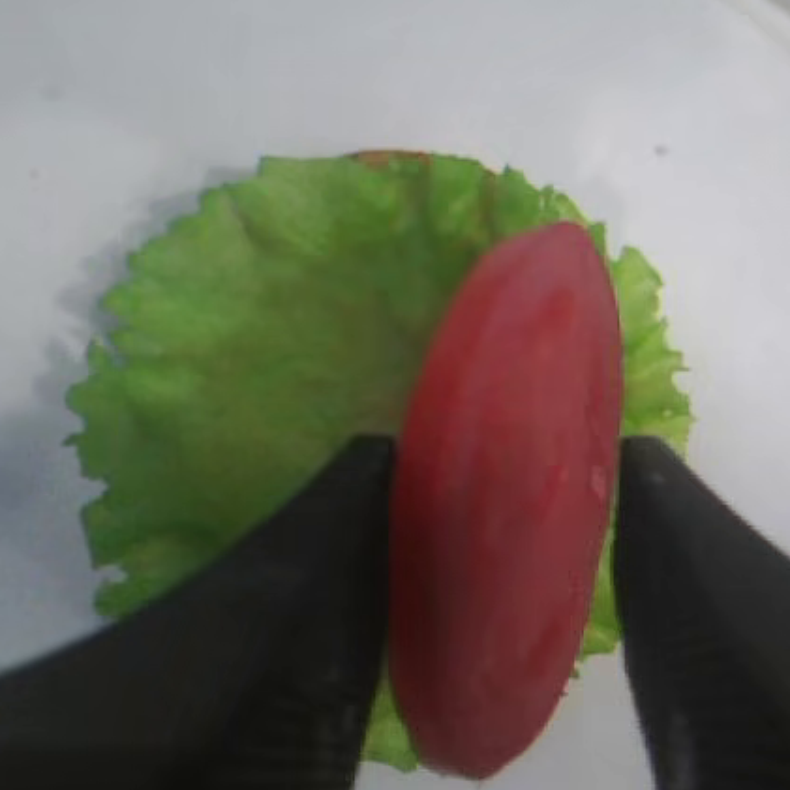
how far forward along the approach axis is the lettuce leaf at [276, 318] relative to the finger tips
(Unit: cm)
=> 5.5 centimeters
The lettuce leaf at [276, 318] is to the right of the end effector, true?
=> no
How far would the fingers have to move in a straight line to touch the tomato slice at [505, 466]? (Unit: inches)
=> 0.6 inches
